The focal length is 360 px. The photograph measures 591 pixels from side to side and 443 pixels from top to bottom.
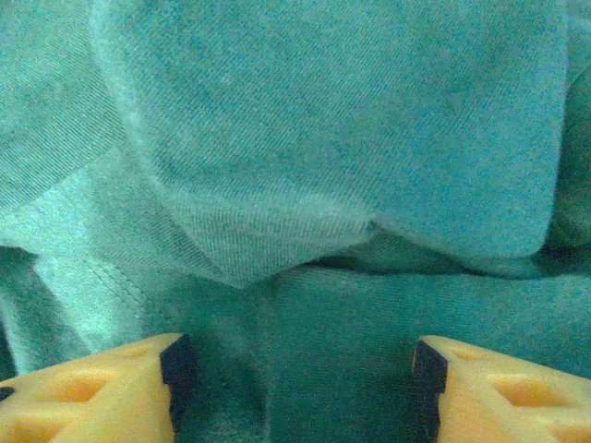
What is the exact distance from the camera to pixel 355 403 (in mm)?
93

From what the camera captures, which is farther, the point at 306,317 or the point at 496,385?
the point at 306,317

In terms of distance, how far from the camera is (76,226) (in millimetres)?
87

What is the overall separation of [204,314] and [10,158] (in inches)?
2.52

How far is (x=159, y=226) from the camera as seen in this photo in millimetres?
83

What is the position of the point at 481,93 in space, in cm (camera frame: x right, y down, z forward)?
(3.9, -2.7, 7.4)

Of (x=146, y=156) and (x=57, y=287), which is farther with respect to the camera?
(x=57, y=287)

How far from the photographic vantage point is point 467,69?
76 millimetres

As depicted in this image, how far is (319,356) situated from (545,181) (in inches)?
2.71

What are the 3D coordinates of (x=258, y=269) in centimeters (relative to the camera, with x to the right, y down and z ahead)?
(-0.8, 1.1, 8.1)

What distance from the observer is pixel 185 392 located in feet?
0.29

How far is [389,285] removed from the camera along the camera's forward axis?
0.309ft

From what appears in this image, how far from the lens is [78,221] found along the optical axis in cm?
8.6

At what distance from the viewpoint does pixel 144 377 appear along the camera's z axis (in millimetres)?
69

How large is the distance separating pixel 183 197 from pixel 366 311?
54 mm
